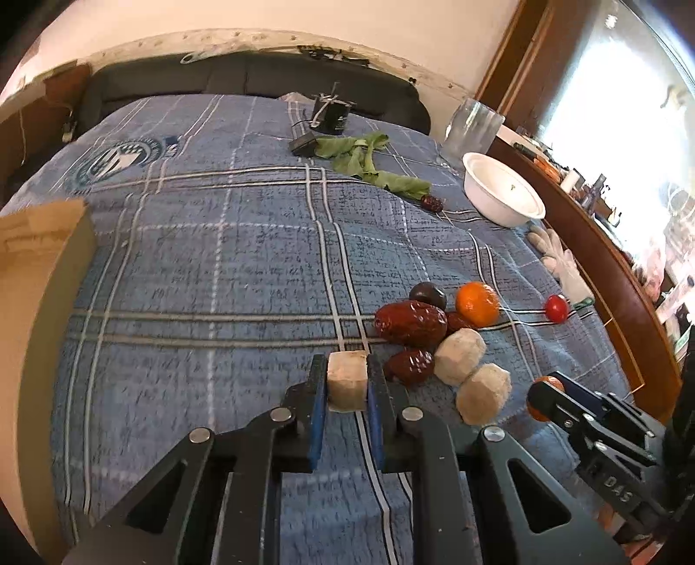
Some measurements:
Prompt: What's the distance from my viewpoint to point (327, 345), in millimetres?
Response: approx. 142 millimetres

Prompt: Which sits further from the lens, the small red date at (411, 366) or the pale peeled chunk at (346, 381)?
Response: the small red date

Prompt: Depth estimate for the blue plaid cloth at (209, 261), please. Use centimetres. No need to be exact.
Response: approx. 15 centimetres

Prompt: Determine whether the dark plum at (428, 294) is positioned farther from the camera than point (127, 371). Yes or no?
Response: yes

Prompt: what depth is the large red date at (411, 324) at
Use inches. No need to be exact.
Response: approx. 6 inches

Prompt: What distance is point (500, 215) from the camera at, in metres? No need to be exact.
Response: approx. 0.31 metres

